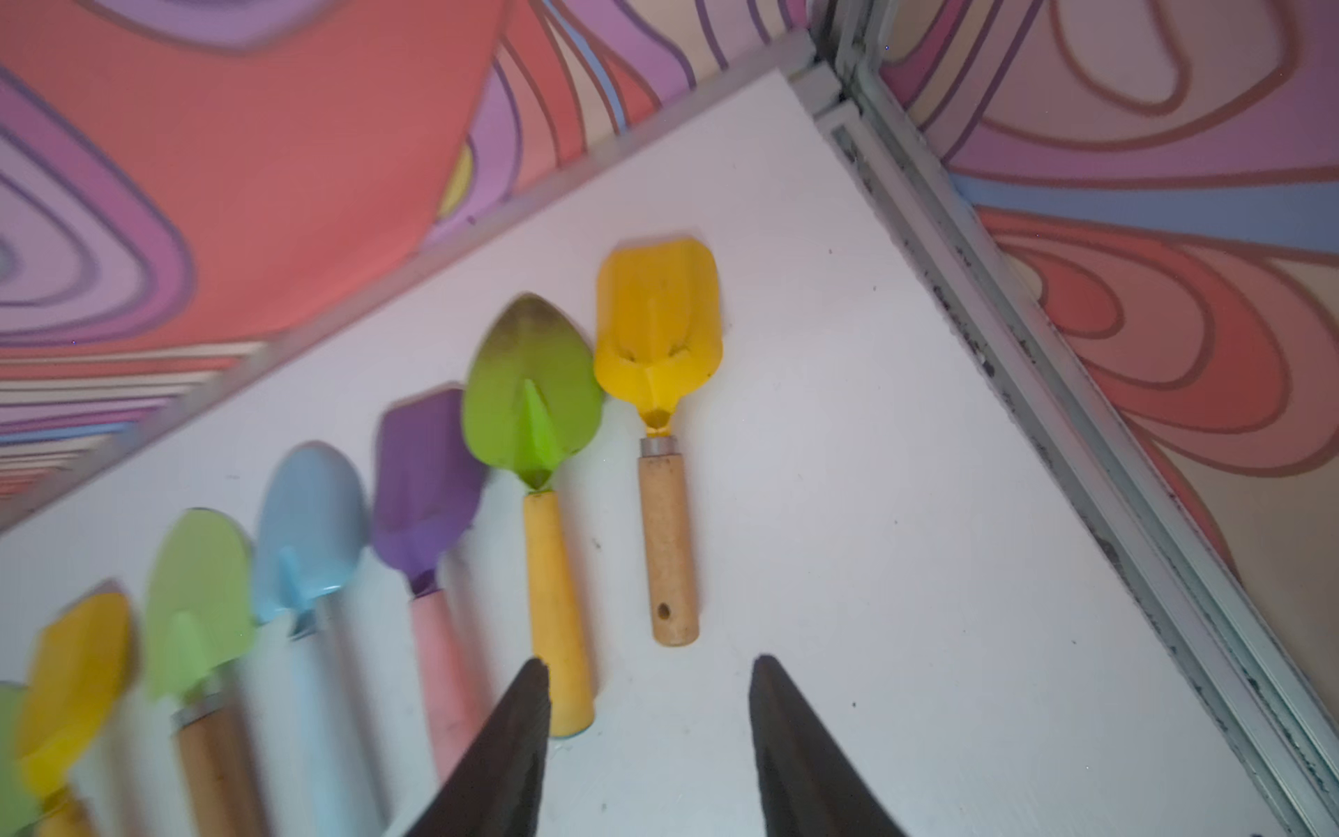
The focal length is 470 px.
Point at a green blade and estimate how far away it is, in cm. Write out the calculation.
Position in the image: (532, 390)
Opposite edges: (493, 467), (573, 327)
Apparent size = sqrt((573 - 493)^2 + (467 - 327)^2) = 161 px
True size: about 8.0 cm
Distance = focal length * true size / apparent size = 470 * 8.0 / 161 = 23.4 cm
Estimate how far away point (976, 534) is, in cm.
21.4
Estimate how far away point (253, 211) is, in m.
0.251
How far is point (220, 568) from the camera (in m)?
0.275
